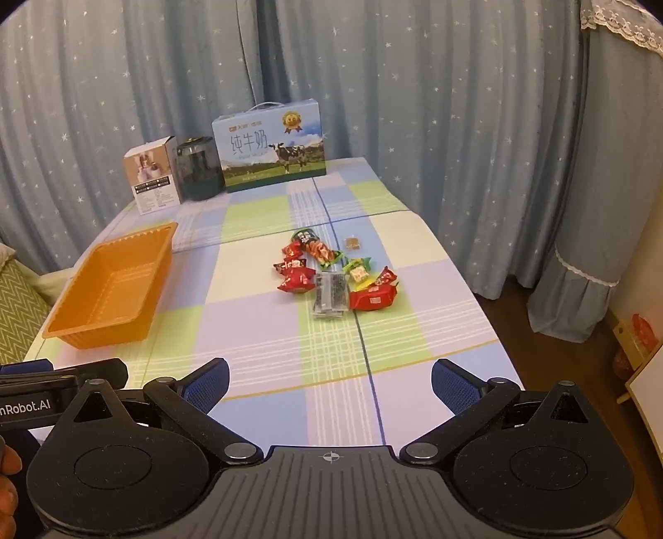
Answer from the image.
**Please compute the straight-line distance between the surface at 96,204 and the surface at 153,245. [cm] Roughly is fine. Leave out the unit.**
72

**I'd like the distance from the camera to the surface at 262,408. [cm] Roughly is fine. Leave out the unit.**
32

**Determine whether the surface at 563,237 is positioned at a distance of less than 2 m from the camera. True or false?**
true

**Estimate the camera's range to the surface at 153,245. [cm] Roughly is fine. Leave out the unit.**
55

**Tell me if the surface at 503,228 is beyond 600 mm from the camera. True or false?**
true

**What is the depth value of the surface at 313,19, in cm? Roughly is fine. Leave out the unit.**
68

